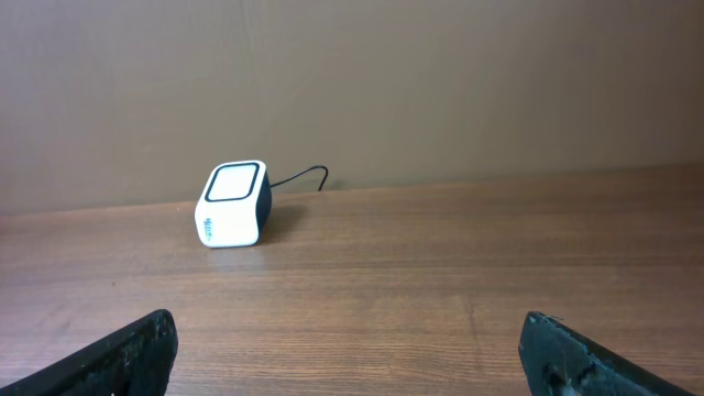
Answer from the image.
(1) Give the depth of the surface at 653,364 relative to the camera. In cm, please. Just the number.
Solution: 27.2
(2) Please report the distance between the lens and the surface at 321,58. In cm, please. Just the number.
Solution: 56.9
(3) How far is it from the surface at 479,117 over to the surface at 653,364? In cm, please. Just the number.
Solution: 40.6
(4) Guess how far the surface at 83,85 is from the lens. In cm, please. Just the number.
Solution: 62.3
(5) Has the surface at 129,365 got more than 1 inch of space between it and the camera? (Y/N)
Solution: Y.
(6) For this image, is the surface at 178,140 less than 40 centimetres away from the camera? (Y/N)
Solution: N.
